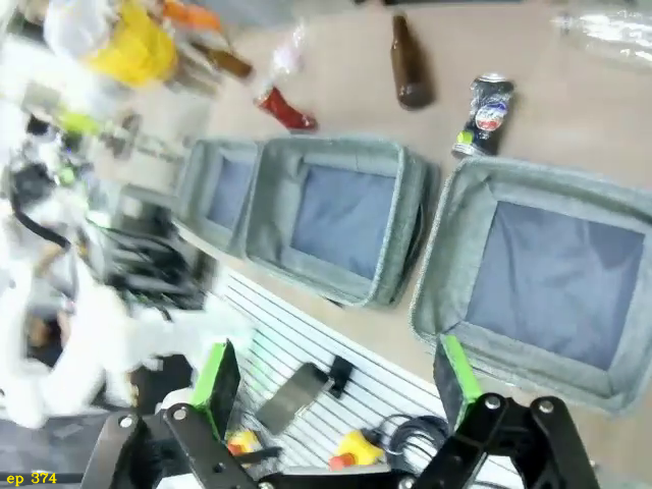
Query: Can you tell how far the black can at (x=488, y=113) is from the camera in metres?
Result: ~0.422 m
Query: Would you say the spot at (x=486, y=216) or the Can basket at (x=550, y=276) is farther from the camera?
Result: the spot at (x=486, y=216)
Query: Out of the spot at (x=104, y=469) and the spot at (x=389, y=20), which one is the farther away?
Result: the spot at (x=389, y=20)
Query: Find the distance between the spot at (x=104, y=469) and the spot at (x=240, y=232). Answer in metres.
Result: ~0.625 m
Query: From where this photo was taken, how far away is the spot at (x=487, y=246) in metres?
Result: ~0.437 m
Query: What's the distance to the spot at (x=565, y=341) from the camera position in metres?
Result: ~0.352 m
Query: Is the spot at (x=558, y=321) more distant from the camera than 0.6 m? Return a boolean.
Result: false
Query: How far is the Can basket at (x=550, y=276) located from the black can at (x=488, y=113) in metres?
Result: ~0.220 m
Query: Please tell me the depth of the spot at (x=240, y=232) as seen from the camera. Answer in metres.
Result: ~0.676 m
